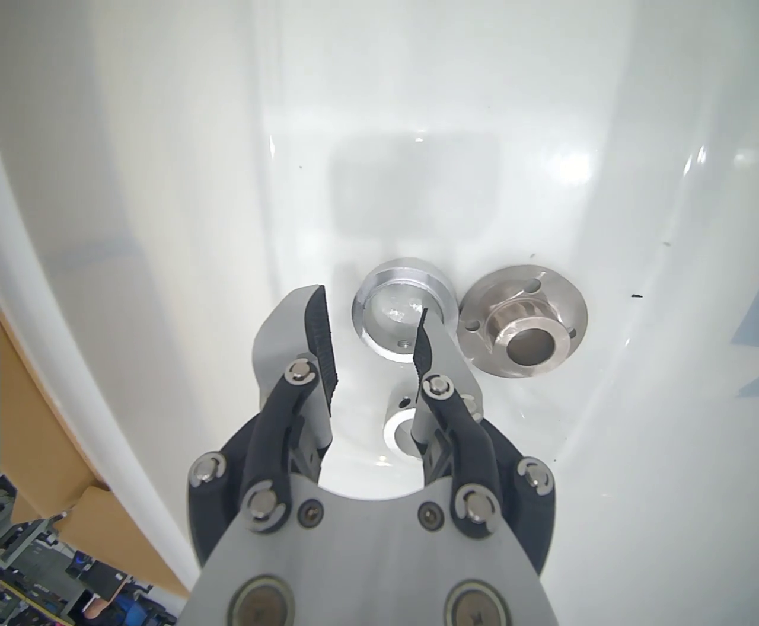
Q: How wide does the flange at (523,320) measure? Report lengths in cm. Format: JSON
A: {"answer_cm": 5.6}
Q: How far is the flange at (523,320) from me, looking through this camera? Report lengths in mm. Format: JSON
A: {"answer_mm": 113}
